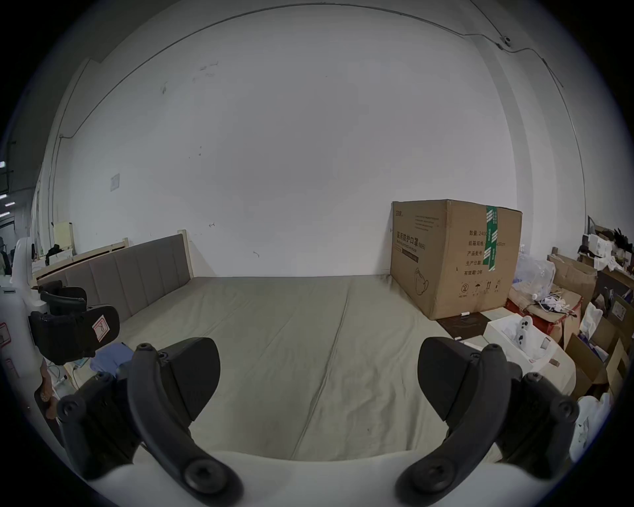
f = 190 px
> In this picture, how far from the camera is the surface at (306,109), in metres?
1.011 m
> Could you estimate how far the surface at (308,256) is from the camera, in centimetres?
124.5 cm
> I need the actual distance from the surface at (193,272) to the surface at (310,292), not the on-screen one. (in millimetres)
1002 mm
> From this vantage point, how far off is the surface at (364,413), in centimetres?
32.2 cm
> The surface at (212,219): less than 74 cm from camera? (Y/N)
N
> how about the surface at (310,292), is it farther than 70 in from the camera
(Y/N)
N
